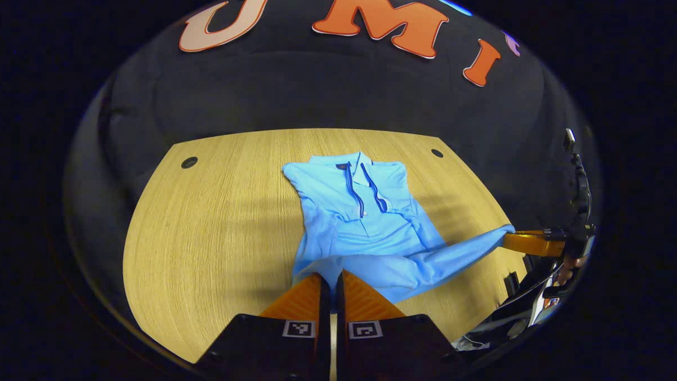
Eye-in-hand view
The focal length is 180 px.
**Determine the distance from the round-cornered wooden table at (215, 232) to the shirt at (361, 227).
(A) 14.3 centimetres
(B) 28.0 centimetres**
B

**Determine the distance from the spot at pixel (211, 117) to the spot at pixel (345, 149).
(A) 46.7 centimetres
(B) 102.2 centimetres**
A

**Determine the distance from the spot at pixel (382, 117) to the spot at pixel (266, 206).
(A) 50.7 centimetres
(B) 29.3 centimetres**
A

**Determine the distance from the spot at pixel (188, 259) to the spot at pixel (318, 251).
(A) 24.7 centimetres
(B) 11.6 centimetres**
A

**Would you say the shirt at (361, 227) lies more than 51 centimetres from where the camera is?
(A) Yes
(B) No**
B

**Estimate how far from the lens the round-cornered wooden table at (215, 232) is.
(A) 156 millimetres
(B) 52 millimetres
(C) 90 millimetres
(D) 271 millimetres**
D

